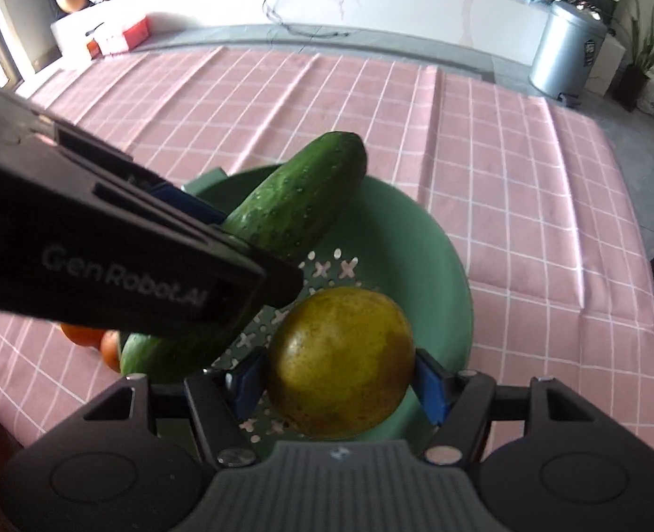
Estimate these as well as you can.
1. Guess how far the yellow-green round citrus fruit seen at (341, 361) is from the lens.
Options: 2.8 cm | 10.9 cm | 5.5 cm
10.9 cm
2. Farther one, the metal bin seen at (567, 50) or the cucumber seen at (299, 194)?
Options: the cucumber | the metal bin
the metal bin
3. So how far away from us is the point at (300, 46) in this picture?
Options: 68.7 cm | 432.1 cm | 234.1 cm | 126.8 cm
126.8 cm
